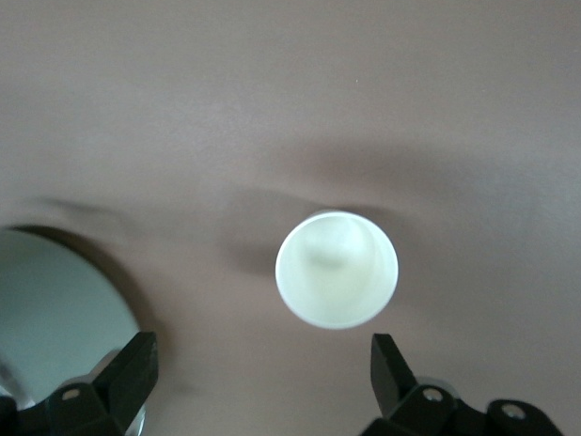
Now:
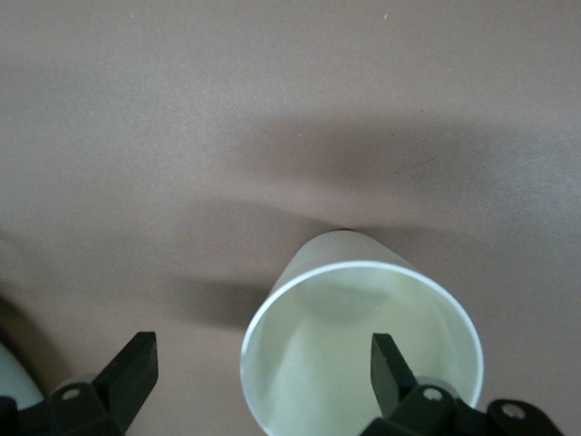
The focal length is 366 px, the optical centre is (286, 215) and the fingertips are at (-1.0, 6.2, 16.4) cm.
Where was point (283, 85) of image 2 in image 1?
[295, 120]
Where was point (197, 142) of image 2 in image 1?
[242, 153]
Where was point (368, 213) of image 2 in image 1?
[346, 199]
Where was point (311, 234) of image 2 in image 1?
[311, 211]
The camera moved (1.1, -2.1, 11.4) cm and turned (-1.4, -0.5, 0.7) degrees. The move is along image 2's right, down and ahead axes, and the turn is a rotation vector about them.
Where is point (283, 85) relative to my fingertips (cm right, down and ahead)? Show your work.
Match in image 1: (295, 120)
Lens distortion: small
Corrected for the turn = (295, 120) rotated by (1.4, 0.5, -0.7) degrees = (297, 110)
Disparity in y = 110 - 85 = 25 px
Pixels from centre = 110 - 215 = -105 px
Depth = (focal length * move down - pixels from centre * move ahead) / disparity = (366 * (-2.1) - (-105) * 11.4) / 25 = (-768.6 - (-1197)) / 25 = 428.4 / 25 = 17.1 cm
Right of the camera = (x - centre x) * depth / focal length = (283 - 286) * 17.1 / 366 = -0.1 cm
Down from the camera = (y - centre y) * depth / focal length = (85 - 215) * 17.1 / 366 = -6.1 cm
From the fingertips = (right, down, depth) - fingertips = (-0.1, -6.1, 17.1) - (-1.0, 6.2, 16.4) = (0.9, -12.3, 0.7) cm
Would closing now pinch that exact spot? no
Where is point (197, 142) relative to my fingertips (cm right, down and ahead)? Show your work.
Match in image 1: (242, 153)
Lens distortion: small
Corrected for the turn = (242, 153) rotated by (1.4, 0.5, -0.7) degrees = (244, 144)
Disparity in x = 244 - 197 = 47 px
Pixels from centre = 244 - 286 = -42 px
Depth = (focal length * move right - pixels from centre * move ahead) / disparity = (366 * 1.1 - (-42) * 11.4) / 47 = (402.6 - (-478.8)) / 47 = 881.4 / 47 = 18.8 cm
Right of the camera = (x - centre x) * depth / focal length = (197 - 286) * 18.8 / 366 = -4.6 cm
Down from the camera = (y - centre y) * depth / focal length = (142 - 215) * 18.8 / 366 = -3.7 cm
From the fingertips = (right, down, depth) - fingertips = (-4.6, -3.7, 18.8) - (-1.0, 6.2, 16.4) = (-3.6, -9.9, 2.4) cm
Would closing now pinch that exact spot? no
